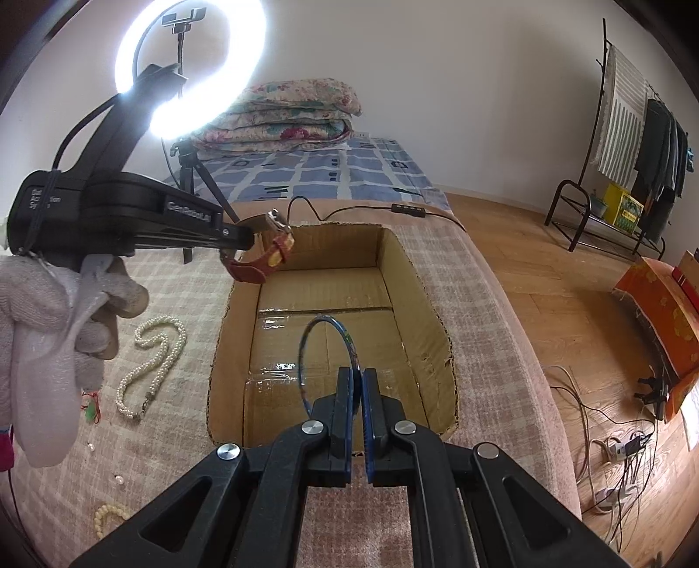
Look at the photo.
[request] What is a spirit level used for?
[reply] It shows whether a surface is level or upright.
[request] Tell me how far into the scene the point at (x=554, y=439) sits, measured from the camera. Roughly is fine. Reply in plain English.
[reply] Roughly 19 cm from the viewpoint.
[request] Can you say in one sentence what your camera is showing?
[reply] An open cardboard box sits on a checked cloth in a bedroom, with a black gripper in front of it holding a thin, shiny ring-shaped item and another gripper at the left holding a reddish-brown strap.
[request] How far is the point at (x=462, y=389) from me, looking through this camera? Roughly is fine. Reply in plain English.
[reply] It's 24 cm away.
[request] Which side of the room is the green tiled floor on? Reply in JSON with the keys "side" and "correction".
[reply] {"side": "right", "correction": "The floor is not green tile; it is brown and looks like wood."}
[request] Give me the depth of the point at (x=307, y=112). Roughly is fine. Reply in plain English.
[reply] Roughly 86 cm from the viewpoint.
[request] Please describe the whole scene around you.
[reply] I'm in a room with pale walls, where folded floral bedding is stacked on a bed with a blue patterned cover and a bright ring light stands on a tripod. In front of me, a checked cloth holds strings of beads and an open cardboard box, with two black grippers reaching over it. To the right, clothes hang on a black rack, and cables and a power strip lie on the floor.
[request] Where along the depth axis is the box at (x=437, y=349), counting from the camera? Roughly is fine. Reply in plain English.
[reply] That's 22 cm.
